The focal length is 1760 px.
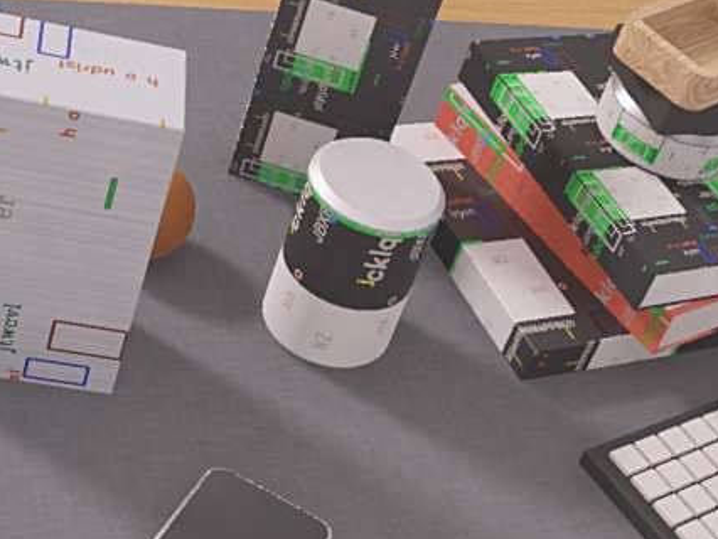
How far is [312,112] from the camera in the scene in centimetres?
103.2

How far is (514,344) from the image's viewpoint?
3.300ft

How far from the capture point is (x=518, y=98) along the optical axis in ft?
3.485

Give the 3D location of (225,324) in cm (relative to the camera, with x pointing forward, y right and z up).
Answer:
(97.2, -7.3, -3.0)

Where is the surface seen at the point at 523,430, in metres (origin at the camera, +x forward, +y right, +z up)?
(0.977, 0.091, -0.090)

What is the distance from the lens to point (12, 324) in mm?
872

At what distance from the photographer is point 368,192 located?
912 mm

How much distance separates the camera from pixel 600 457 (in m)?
0.957

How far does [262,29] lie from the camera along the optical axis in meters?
1.194

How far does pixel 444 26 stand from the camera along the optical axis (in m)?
1.264

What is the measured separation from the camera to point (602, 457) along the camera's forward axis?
958 mm

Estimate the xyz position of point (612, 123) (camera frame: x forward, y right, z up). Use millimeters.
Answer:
(1042, 151, 87)
